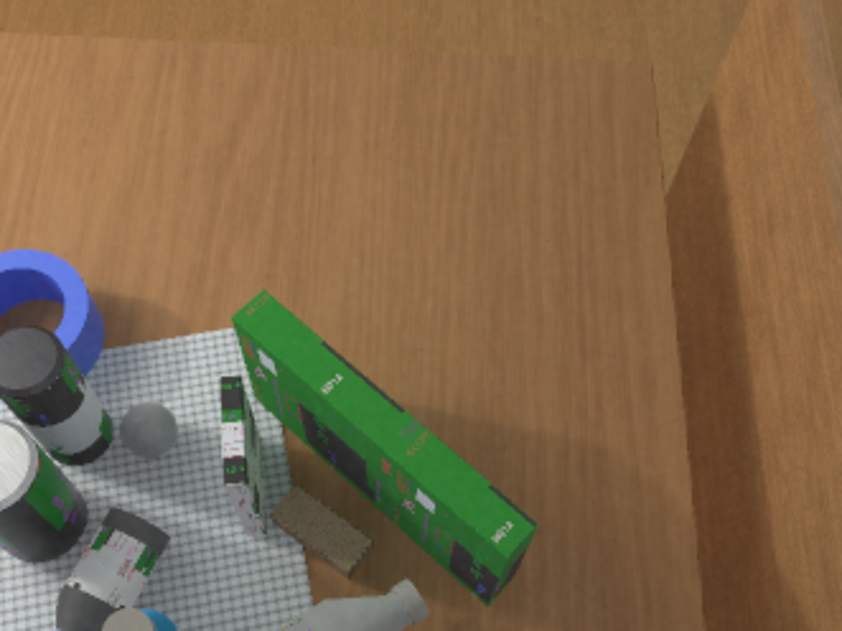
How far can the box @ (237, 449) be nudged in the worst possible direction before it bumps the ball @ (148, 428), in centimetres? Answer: ~4.6 cm
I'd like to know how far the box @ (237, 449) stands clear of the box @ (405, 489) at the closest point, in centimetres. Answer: ~2.0 cm
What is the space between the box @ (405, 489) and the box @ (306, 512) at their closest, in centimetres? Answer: ~2.5 cm
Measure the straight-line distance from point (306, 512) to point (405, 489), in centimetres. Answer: ~10.4 cm
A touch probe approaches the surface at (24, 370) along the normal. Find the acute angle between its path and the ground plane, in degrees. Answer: ~90 deg
